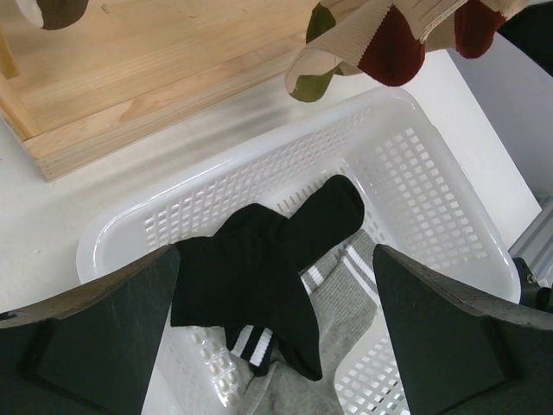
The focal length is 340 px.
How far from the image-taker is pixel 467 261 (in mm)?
377

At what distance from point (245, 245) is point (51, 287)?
6.37 inches

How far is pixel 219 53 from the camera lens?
15.56 inches

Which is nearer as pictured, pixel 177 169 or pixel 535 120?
pixel 177 169

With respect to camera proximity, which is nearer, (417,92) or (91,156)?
(91,156)

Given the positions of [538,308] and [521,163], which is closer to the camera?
[538,308]

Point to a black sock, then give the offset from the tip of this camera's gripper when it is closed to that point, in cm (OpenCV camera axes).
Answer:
[264, 263], offset (0.1, 2.6, 17.3)

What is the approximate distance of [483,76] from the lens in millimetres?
617

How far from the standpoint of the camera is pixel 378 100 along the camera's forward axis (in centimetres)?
33.8

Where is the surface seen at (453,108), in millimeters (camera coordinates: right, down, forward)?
(316, -183, 559)

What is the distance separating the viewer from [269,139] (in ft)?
0.890

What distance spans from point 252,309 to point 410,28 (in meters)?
0.231

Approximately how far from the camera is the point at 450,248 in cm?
38.5

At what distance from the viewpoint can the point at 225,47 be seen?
400 millimetres

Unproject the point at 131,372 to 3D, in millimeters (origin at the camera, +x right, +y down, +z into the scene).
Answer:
(-41, 48, 106)

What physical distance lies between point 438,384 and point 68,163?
304mm

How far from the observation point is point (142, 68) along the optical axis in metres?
0.353

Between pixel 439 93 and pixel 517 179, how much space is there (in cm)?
20.8

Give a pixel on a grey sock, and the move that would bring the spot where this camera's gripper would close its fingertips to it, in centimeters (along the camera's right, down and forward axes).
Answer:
(346,315), offset (8.7, 8.4, 20.5)
